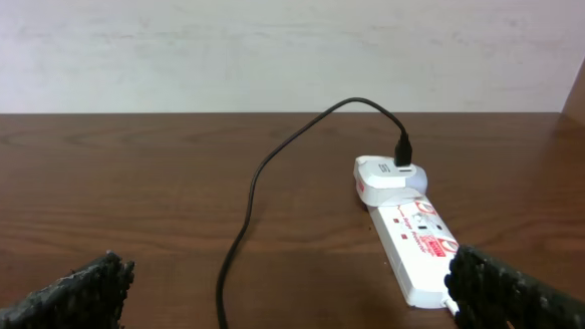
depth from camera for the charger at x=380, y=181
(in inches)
14.1 inches

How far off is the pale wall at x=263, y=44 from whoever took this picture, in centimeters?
55.5 centimeters

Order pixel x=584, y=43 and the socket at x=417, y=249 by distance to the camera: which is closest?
the socket at x=417, y=249

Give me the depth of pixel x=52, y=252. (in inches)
12.2 inches

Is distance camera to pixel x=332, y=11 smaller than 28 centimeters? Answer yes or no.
no

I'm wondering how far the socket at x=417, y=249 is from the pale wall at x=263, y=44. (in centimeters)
41.6 centimeters

